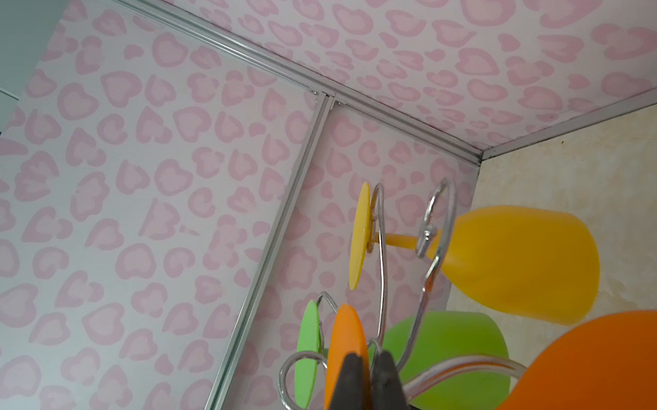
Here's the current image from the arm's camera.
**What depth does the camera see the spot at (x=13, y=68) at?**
approx. 211 centimeters

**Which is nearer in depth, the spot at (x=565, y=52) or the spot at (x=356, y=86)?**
the spot at (x=565, y=52)

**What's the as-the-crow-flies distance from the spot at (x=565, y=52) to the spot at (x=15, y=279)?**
approx. 99 centimeters

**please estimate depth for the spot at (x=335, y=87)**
approx. 80 centimeters

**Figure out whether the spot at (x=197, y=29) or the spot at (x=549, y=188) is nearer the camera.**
the spot at (x=549, y=188)

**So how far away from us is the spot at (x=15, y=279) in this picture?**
approx. 74 centimeters

